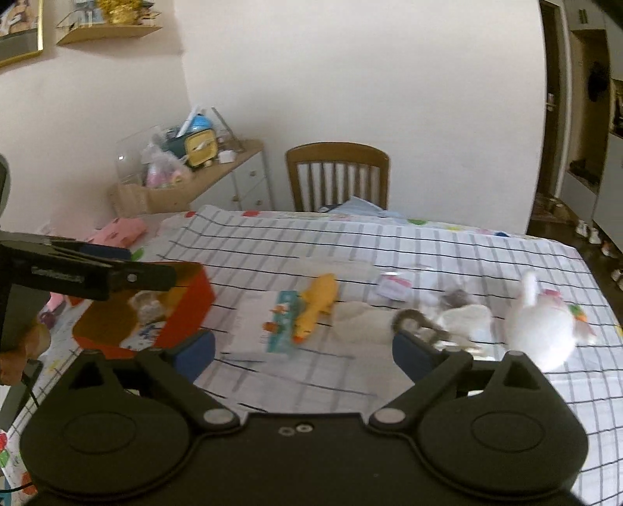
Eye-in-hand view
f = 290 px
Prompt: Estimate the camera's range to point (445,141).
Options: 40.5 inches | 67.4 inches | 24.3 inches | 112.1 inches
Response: 40.5 inches

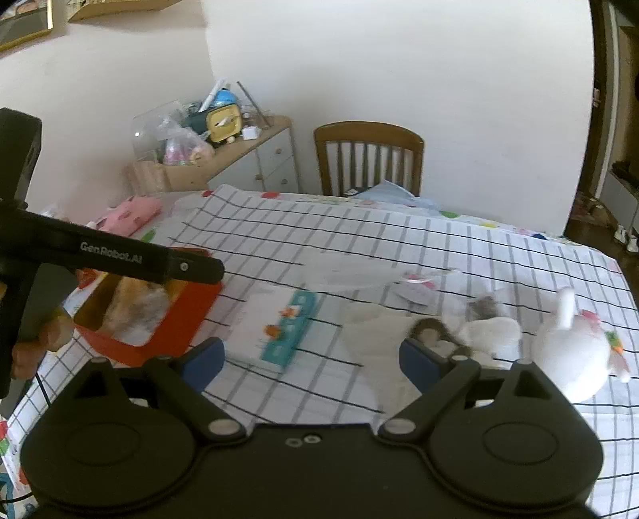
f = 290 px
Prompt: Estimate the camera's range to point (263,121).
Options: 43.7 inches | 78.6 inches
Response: 43.7 inches

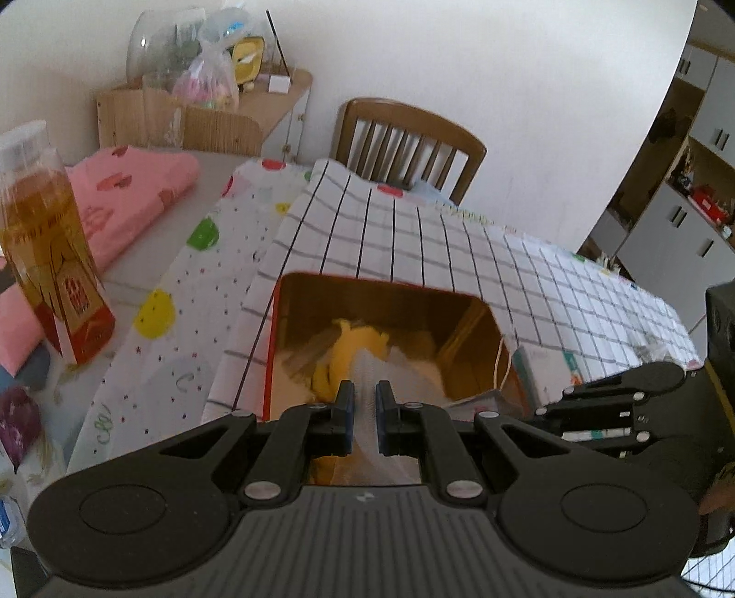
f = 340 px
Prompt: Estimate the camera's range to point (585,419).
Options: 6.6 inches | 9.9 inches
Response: 6.6 inches

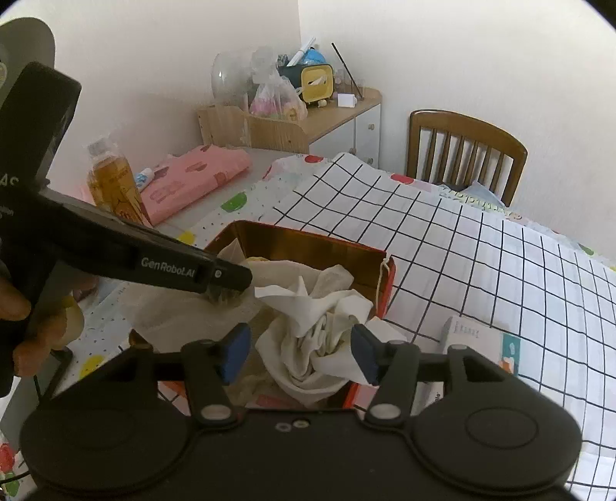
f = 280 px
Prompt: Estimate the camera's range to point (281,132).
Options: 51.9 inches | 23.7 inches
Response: 23.7 inches

